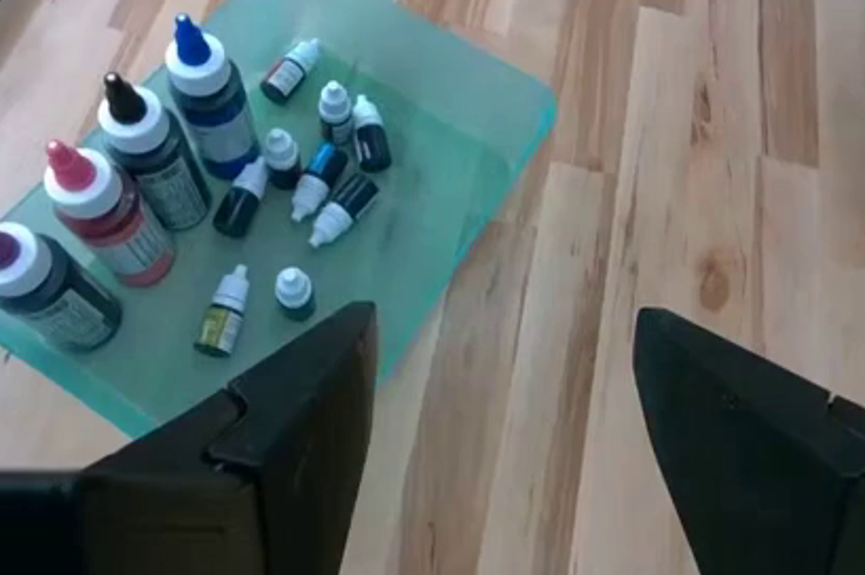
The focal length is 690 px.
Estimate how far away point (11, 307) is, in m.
0.287
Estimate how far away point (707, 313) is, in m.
0.399
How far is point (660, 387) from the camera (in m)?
0.096
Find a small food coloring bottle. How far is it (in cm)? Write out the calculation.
Pixel: (102, 212)
Edges: (79, 237), (132, 185)
Size in the image = √((132 − 79)² + (237 − 185)²) = 74 px
Real size ≈ 3.2 cm
Depth = focal length × real size / size in the image = 690 × 3.2 / 74 = 29.8 cm
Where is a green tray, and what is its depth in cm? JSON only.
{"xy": [468, 110], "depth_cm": 43.4}
